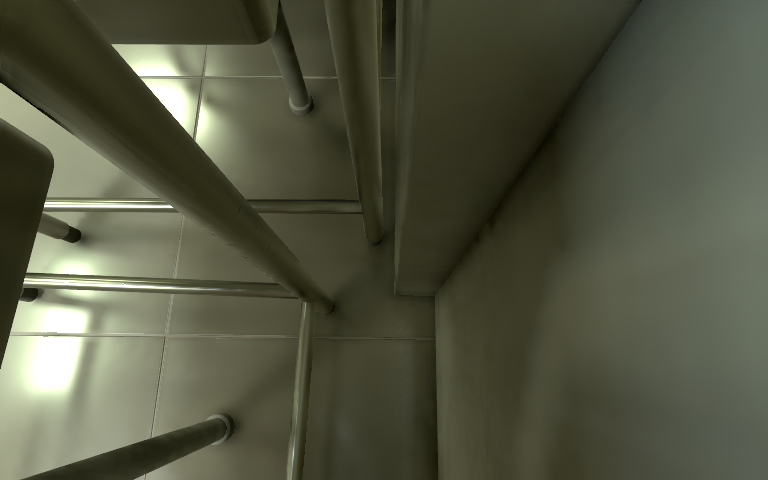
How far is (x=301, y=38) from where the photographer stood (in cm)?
107.5

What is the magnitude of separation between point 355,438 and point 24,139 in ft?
2.362

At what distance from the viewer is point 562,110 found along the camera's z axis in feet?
0.784

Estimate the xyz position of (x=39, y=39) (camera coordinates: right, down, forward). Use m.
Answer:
(-0.108, -0.063, 0.138)

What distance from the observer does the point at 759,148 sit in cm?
11.3

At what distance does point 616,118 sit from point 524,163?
11.8cm

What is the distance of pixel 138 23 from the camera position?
43.7cm

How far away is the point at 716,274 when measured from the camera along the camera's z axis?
127mm

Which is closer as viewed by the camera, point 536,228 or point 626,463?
point 626,463

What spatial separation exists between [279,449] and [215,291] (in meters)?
0.346

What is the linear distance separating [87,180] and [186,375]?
0.496 m

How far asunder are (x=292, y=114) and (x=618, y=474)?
973mm

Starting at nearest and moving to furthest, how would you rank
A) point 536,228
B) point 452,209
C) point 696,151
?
point 696,151, point 536,228, point 452,209

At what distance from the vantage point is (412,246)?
52.1cm

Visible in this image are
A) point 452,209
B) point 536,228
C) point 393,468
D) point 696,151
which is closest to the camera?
point 696,151

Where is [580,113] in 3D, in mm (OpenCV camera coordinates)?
(98, -63, 219)

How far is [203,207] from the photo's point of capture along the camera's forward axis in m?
0.274

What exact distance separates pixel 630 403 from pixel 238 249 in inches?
11.67

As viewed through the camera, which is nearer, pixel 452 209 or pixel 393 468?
pixel 452 209

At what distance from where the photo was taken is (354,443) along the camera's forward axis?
0.828 meters

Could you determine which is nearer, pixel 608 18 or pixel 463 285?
pixel 608 18

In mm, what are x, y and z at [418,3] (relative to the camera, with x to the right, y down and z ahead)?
(15, -104, 192)

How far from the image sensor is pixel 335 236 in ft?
3.077
